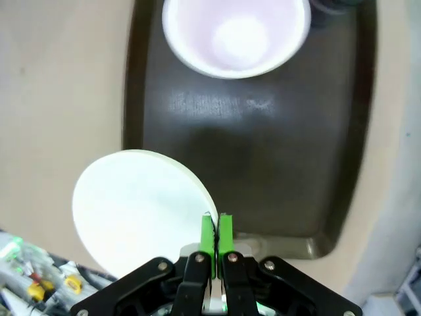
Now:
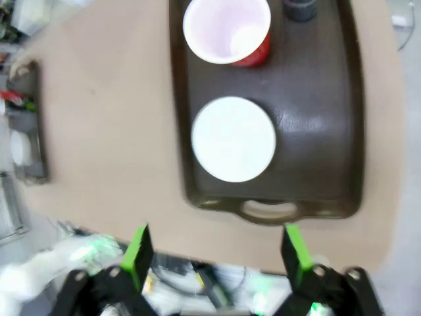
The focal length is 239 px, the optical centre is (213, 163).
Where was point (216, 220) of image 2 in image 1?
hidden
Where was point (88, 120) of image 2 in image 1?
[10, 107]
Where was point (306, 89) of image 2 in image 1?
[298, 112]
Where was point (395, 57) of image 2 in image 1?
[401, 93]
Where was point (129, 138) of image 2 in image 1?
[58, 138]
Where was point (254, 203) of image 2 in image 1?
hidden
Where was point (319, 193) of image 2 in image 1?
[289, 228]
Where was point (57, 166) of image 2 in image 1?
out of view
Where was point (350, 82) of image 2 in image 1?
[350, 113]
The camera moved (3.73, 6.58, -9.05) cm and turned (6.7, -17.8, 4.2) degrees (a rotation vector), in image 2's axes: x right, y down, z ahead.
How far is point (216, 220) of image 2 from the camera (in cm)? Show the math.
Same point in image 1: hidden, so can't triangulate
Depth by eye: about 42.3 cm
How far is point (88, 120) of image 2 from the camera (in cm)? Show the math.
Same point in image 1: (10, 107)
Lens distortion: too large to triangulate
Depth by eye: about 50.8 cm
